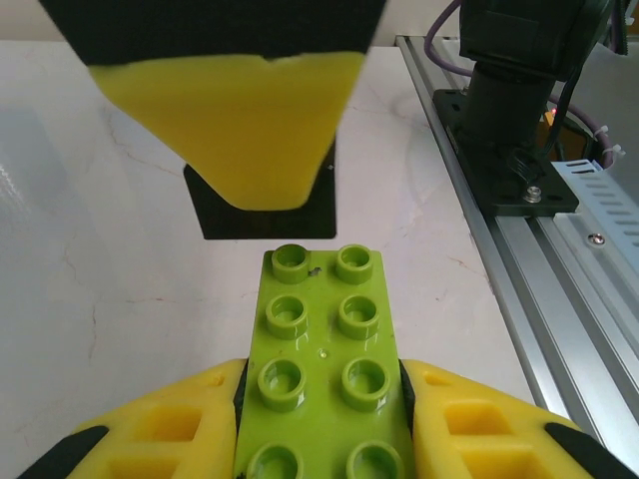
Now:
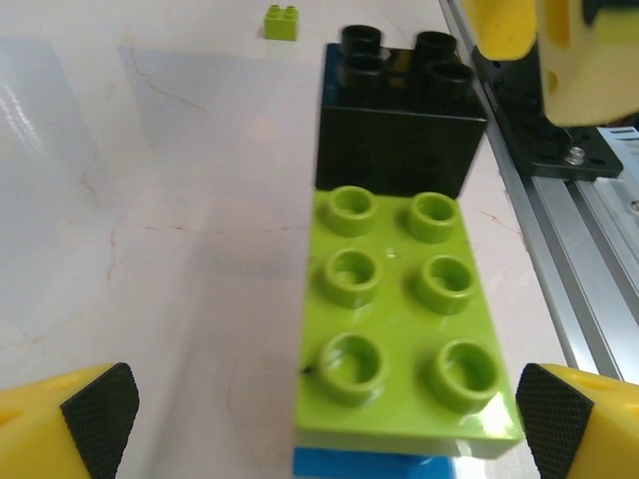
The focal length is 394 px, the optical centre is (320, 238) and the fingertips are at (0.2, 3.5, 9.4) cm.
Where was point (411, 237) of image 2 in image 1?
[341, 335]
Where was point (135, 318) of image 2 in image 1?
[116, 397]
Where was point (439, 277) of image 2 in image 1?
[362, 374]
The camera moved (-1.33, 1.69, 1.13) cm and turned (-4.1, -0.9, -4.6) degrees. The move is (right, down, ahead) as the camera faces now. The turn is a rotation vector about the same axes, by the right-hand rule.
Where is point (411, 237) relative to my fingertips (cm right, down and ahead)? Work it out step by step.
In image 1: (341, 335)
Lens distortion: small
Without the rotation = (341, 335) rotated by (4.1, 0.9, 4.6) degrees = (340, 307)
Disparity in x = 340 − 411 = -71 px
Pixels from centre = 340 − 320 = 20 px
Depth = (focal length × move right − pixels from centre × move ahead) / disparity = (394 × (-1.33) − 20 × 1.13) / (-71) = (-524.02 − 22.6) / (-71) = -546.62 / (-71) = 7.7 cm
Right of the camera = (x − centre x) × depth / focal length = (411 − 320) × 7.7 / 394 = 1.8 cm
Down from the camera = (y − centre y) × depth / focal length = (237 − 238) × 7.7 / 394 = 0.0 cm
From the fingertips = (right, down, depth) − fingertips = (1.8, 0.0, 7.7) − (0.2, 3.5, 9.4) = (1.6, -3.5, -1.7) cm
Between the fingers? no
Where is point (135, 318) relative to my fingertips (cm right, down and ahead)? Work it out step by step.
In image 1: (116, 397)
Lens distortion: small
Without the rotation = (116, 397) rotated by (4.1, 0.9, 4.6) degrees = (118, 348)
Disparity in y = 348 − 318 = 30 px
Pixels from centre = 348 − 238 = 110 px
Depth = (focal length × move down − pixels from centre × move ahead) / disparity = (394 × 1.69 − 110 × 1.13) / 30 = (665.86 − 124.3) / 30 = 541.56 / 30 = 18.1 cm
Right of the camera = (x − centre x) × depth / focal length = (135 − 320) × 18.1 / 394 = -8.5 cm
Down from the camera = (y − centre y) × depth / focal length = (318 − 238) × 18.1 / 394 = 3.7 cm
From the fingertips = (right, down, depth) − fingertips = (-8.5, 3.7, 18.1) − (0.2, 3.5, 9.4) = (-8.7, 0.2, 8.7) cm
Between the fingers? no
